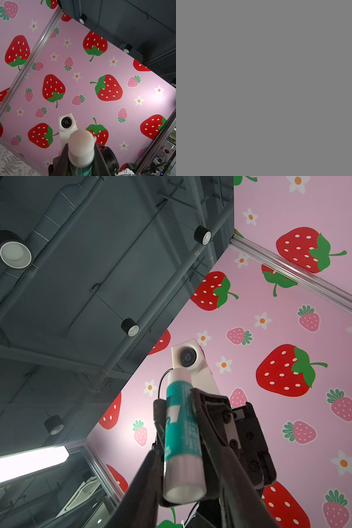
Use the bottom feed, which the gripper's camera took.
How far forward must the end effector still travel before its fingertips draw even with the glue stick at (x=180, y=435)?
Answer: ~0.5 inches
